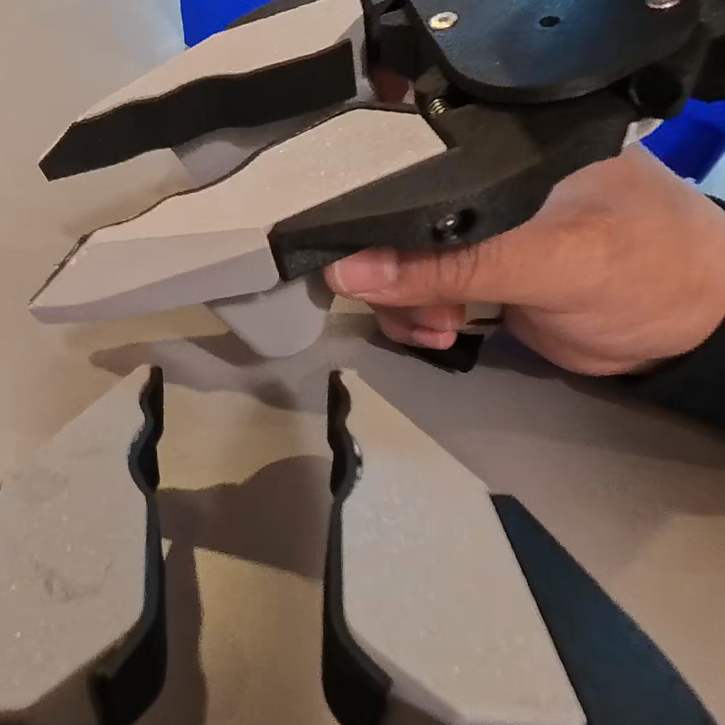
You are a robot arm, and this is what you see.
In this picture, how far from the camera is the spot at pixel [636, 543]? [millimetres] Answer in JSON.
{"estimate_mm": 208}
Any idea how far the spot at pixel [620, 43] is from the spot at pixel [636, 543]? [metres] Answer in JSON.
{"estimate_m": 0.146}
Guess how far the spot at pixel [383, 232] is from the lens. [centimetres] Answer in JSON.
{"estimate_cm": 12.8}
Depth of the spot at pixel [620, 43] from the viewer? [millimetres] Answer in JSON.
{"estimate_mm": 136}
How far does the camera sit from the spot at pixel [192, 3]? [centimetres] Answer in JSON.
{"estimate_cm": 34.3}
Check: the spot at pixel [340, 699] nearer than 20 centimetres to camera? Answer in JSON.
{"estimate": true}
